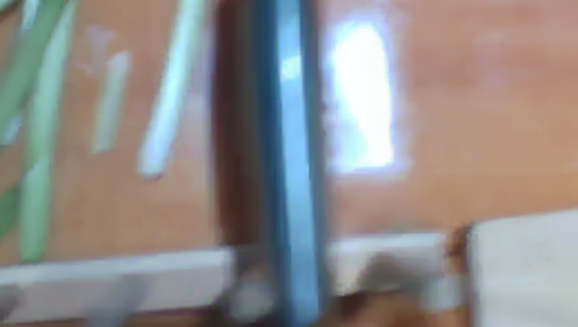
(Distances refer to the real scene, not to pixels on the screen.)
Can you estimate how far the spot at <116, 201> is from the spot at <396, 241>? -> 100 millimetres.
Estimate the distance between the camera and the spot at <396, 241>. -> 348 millimetres.
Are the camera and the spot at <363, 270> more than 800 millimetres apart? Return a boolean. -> False
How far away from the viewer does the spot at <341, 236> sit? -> 362 millimetres.
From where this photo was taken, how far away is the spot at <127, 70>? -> 357 millimetres.
